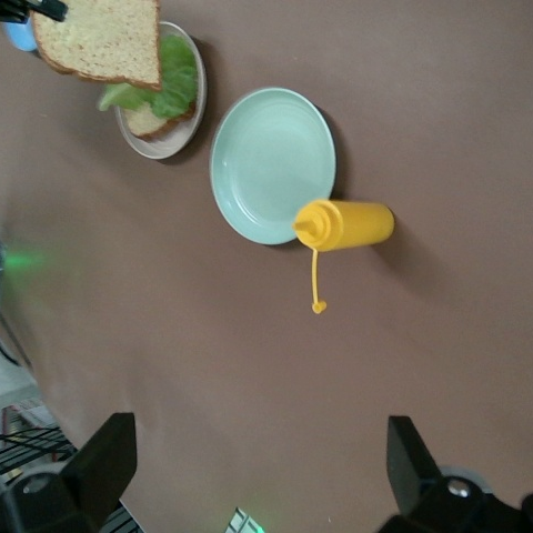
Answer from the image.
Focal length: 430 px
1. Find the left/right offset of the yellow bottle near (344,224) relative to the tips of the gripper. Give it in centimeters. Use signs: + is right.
6.0
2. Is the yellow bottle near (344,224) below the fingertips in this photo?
no
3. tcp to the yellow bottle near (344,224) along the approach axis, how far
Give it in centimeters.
24.0
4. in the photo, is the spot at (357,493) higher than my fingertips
no
